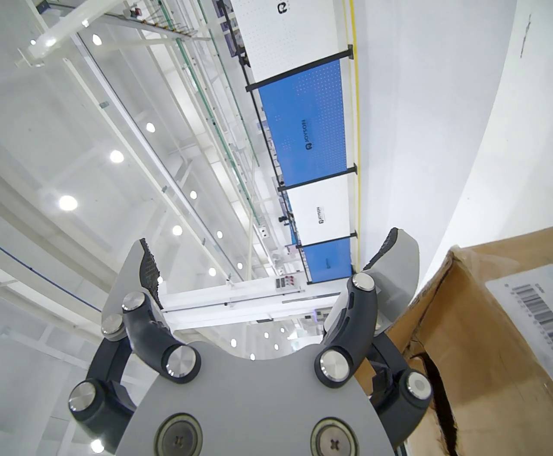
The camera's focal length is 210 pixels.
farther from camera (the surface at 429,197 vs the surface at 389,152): the surface at 389,152
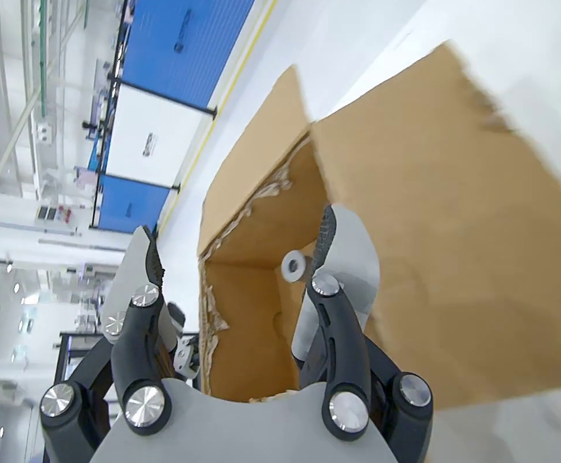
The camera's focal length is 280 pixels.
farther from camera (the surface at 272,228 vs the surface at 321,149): the surface at 272,228
